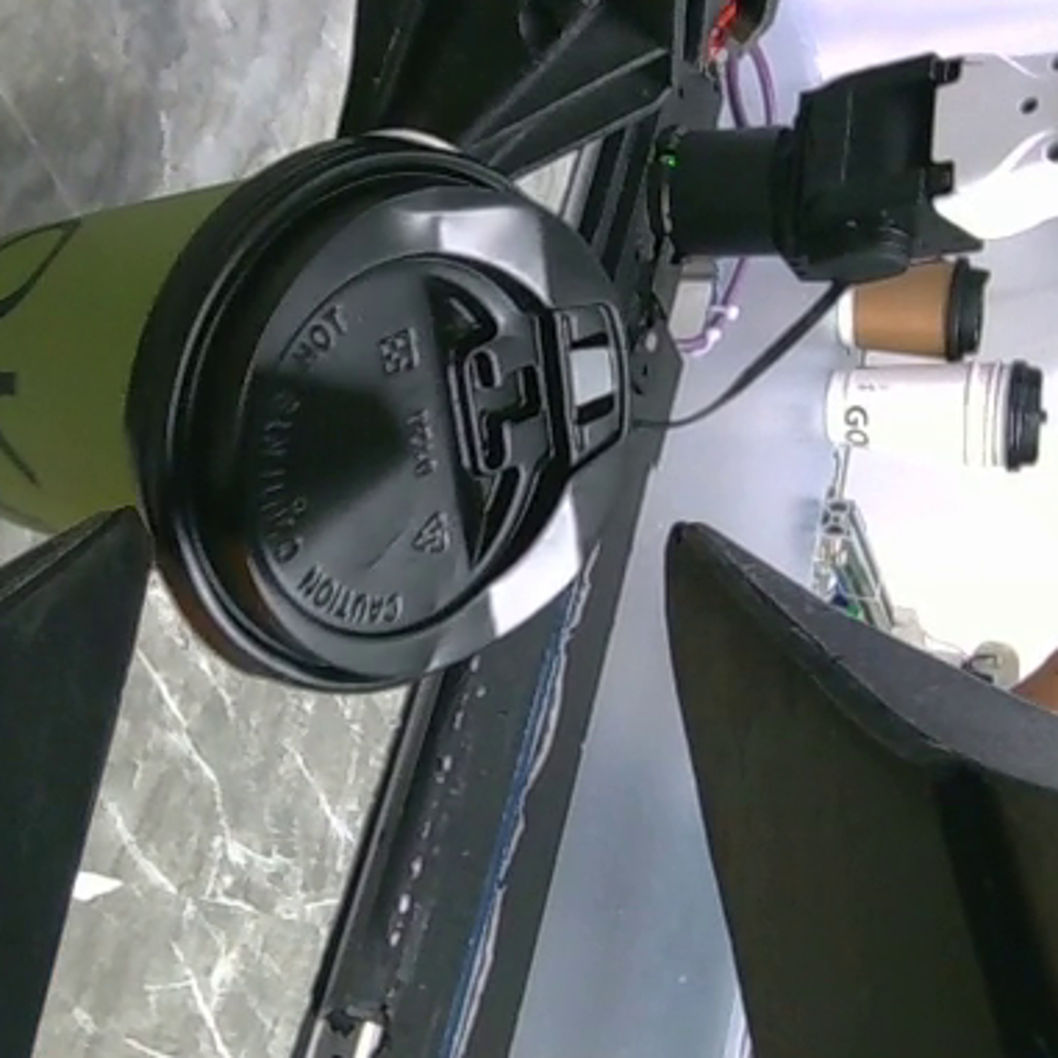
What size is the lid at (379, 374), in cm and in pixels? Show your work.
True size: about 8.1 cm
Edges: (379, 140), (379, 684)
Size in the image = 684 - 140 = 544 px
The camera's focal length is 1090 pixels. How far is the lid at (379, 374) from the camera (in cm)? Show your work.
Distance = focal length * true size / size in the image = 1090 * 8.1 / 544 = 16.2 cm
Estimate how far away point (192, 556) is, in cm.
14.9
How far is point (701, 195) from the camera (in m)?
0.514
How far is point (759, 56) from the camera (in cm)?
67.9
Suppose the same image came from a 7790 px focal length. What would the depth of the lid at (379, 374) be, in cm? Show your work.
Distance = focal length * true size / size in the image = 7790 * 8.1 / 544 = 116.0 cm
